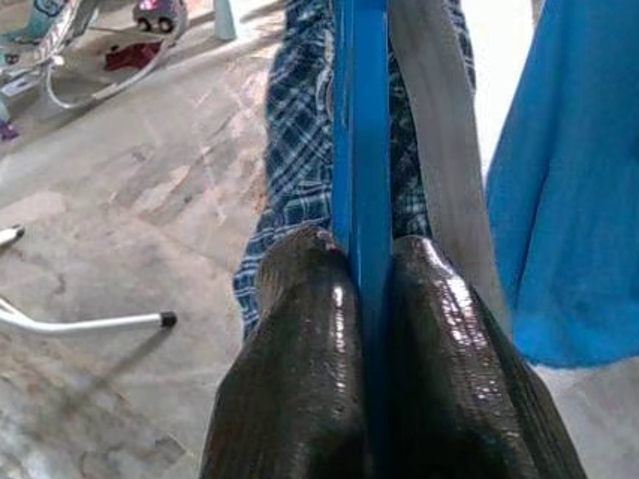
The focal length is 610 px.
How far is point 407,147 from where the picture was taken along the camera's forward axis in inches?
5.51

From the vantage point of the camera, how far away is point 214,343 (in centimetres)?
104.9

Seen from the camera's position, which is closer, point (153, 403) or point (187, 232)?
point (153, 403)

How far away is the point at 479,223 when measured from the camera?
14.4 cm

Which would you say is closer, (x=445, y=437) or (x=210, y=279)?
(x=445, y=437)

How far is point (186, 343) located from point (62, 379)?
217mm

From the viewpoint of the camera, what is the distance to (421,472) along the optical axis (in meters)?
0.063

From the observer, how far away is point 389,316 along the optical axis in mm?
79

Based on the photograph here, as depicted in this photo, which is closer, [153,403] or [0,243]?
[153,403]

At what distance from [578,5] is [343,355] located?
0.553 m

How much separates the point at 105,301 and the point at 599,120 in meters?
0.921

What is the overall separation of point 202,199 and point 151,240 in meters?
0.149

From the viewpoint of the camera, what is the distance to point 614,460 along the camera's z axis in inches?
32.87

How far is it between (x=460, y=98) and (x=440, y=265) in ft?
0.233

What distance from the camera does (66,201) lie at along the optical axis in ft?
4.606

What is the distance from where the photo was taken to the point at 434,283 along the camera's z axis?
0.245ft

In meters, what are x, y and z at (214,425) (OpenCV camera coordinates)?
(-0.011, 0.019, 0.062)

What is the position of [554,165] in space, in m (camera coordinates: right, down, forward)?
(0.230, -0.072, 0.592)

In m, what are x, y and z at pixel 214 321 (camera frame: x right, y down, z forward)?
(-0.186, 0.145, 1.084)

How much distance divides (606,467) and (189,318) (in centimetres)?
70.3

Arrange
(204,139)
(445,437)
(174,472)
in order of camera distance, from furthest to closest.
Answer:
(204,139)
(174,472)
(445,437)

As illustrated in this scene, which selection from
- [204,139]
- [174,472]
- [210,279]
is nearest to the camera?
[174,472]

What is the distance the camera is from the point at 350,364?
0.211 feet
